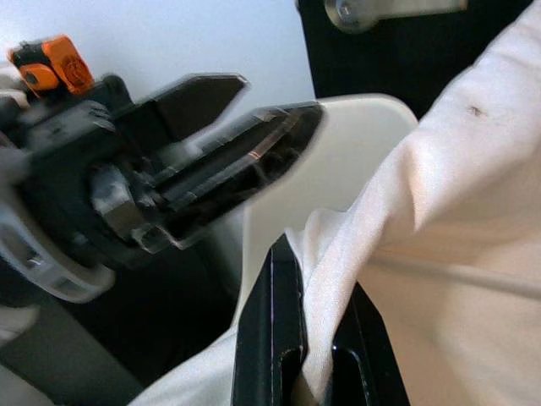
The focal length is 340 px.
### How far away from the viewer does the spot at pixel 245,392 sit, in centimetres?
Around 6.1 cm.

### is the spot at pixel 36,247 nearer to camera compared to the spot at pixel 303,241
No.

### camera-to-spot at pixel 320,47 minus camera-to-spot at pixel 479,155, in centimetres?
Around 31.3 cm.

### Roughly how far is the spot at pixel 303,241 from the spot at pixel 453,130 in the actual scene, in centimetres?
Around 5.8 cm.

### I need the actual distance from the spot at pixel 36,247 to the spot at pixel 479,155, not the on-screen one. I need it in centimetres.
Around 14.2 cm.

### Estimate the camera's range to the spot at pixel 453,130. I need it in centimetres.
Around 10.2 cm.

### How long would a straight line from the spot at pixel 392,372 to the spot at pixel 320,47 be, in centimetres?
Around 41.0 cm.

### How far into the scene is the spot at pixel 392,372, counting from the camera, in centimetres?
Around 6.3 cm.

